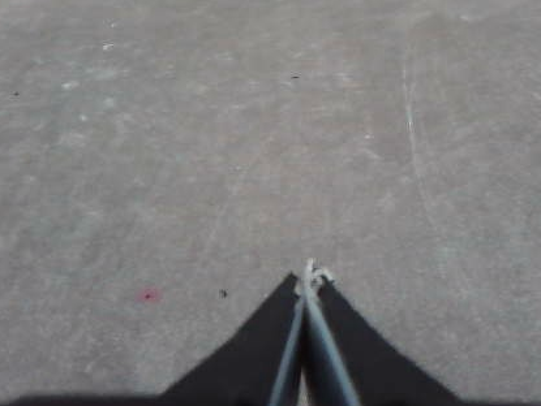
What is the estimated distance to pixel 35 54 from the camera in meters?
0.551

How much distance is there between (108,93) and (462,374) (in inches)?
13.90

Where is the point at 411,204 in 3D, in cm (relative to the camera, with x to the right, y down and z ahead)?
(8.4, 0.1, 34.4)

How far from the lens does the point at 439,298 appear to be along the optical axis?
0.284 metres

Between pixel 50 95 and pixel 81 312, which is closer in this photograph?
pixel 81 312

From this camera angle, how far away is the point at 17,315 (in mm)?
292

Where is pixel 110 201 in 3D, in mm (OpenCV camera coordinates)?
(-96, -1, 362)

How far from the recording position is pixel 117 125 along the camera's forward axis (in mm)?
436

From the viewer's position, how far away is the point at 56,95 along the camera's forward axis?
1.576 feet

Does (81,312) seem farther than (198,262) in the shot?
No

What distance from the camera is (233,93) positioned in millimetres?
473

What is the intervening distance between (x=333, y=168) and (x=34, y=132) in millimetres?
218

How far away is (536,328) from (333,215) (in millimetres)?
124

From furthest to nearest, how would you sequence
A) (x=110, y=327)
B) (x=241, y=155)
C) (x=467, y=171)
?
(x=241, y=155) → (x=467, y=171) → (x=110, y=327)

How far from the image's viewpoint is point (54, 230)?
1.120 ft

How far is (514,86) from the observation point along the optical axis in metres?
0.460

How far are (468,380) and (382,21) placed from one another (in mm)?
435

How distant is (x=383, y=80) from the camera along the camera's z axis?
0.482 meters

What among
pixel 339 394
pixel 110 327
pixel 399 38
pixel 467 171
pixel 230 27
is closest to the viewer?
pixel 339 394

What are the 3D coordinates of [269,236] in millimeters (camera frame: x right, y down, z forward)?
(-1, 18, 328)

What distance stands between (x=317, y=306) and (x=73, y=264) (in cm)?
23.5

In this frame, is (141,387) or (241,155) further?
(241,155)

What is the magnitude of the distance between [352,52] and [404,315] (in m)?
0.319
